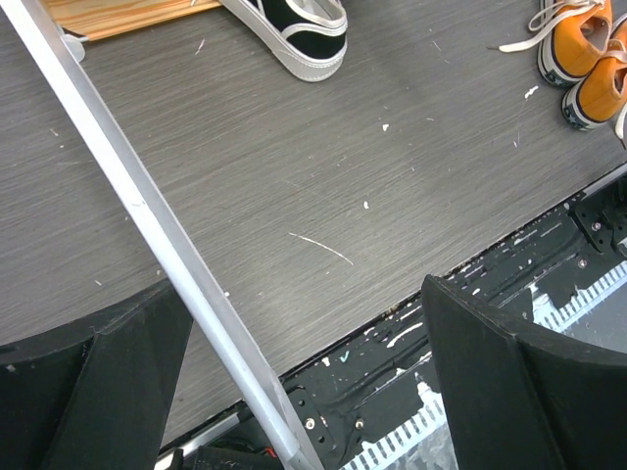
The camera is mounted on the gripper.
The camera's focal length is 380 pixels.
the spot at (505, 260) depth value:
468 millimeters.
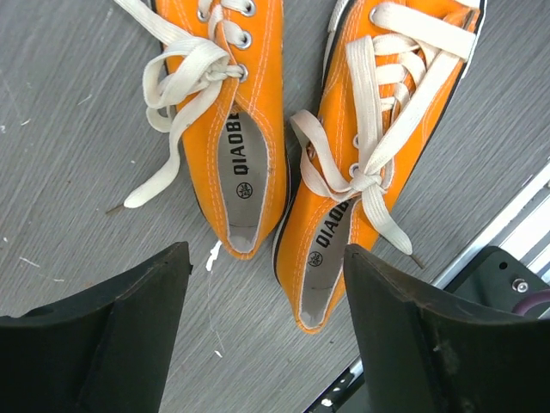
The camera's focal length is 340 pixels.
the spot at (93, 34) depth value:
228 millimeters.
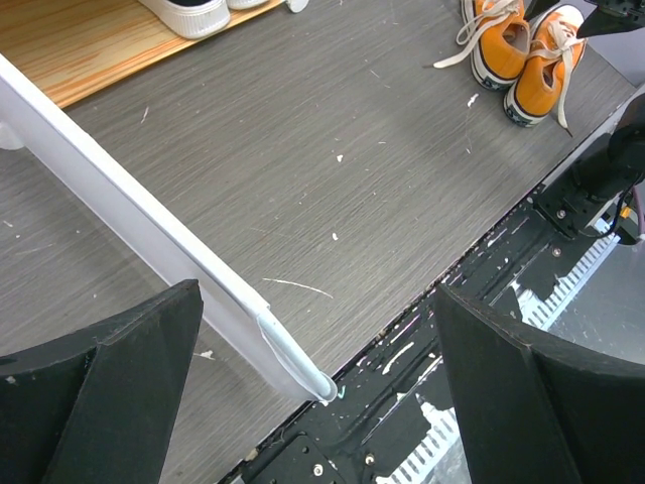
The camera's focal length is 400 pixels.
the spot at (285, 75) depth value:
526 millimeters.
